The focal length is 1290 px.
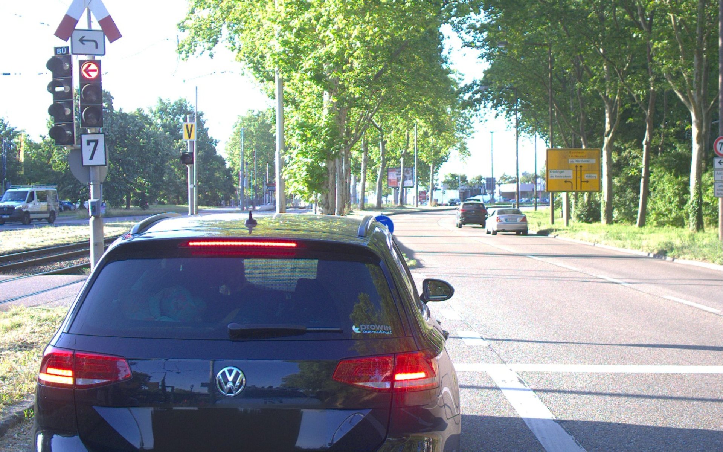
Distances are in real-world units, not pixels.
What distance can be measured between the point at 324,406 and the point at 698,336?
11074 millimetres

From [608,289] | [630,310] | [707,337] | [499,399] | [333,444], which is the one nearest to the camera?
[333,444]

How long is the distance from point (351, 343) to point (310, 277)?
30cm

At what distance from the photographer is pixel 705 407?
974 centimetres

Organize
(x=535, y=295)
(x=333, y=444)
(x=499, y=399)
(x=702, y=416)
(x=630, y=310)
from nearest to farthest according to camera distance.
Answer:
(x=333, y=444), (x=702, y=416), (x=499, y=399), (x=630, y=310), (x=535, y=295)

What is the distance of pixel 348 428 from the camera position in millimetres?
4731

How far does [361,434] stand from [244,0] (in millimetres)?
49236

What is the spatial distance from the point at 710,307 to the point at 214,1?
44838 mm

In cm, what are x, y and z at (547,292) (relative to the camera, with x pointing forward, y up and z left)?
(2205, -120, -322)

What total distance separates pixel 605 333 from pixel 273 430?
36.0 ft

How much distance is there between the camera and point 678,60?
5014 centimetres

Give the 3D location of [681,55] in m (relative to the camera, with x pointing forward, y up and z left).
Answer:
(51.16, 6.52, -12.78)

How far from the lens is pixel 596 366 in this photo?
39.8 ft

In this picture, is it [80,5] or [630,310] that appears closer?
[80,5]

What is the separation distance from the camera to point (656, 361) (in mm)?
12581

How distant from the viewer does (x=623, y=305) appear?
19517 mm

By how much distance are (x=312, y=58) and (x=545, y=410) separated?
33.6 meters

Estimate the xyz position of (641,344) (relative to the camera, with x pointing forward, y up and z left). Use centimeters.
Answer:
(1414, -133, -309)

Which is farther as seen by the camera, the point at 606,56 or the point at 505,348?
the point at 606,56

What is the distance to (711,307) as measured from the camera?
19.5m

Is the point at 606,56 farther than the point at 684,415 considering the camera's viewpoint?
Yes

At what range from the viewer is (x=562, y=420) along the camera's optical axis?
9.13 metres

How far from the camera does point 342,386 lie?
15.6 feet
